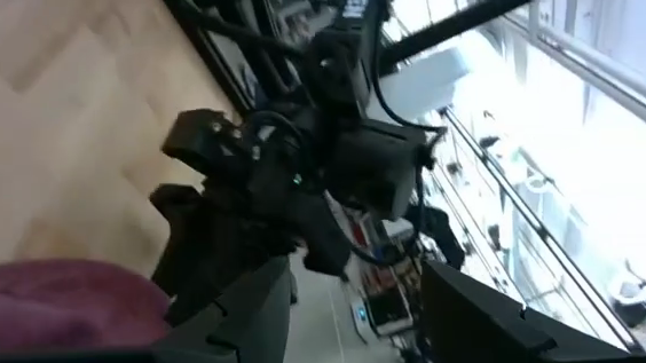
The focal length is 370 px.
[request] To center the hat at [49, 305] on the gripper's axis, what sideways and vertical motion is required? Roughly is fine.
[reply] 0.18 m left and 0.08 m down.
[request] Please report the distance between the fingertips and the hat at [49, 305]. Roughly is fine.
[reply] 0.22 m.
